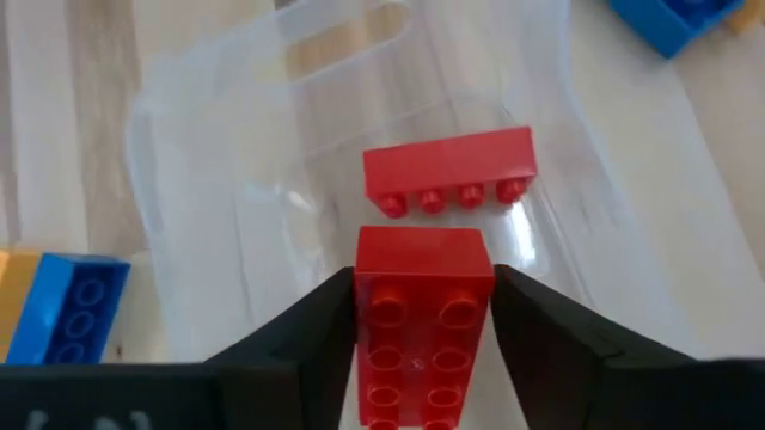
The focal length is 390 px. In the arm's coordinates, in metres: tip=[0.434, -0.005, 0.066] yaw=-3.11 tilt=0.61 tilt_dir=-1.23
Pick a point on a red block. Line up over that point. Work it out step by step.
Red block: at (421, 317)
Spot straight below the gripper: (425, 282)
Offset right in the image ~ 0.001 m
Offset up in the image ~ -0.008 m
Image right, in the arm's axes = (cos(yaw), sin(yaw)) = (cos(-3.11), sin(-3.11)) = (-1.000, -0.032)
Image up, in the arm's axes = (-sin(yaw), cos(yaw)) = (0.032, -1.000)
Move = offset right * image right + offset up * image up = 0.001 * (-1.000, -0.032) + (-0.008) * (0.032, -1.000) = (-0.001, 0.008) m
New position = tip + move = (0.434, -0.005) + (-0.001, 0.008) = (0.433, 0.003) m
Length of the move = sqrt((-0.001)**2 + 0.008**2) = 0.008 m
Lined up already (within 0.02 m)? 0.008 < 0.02, so yes
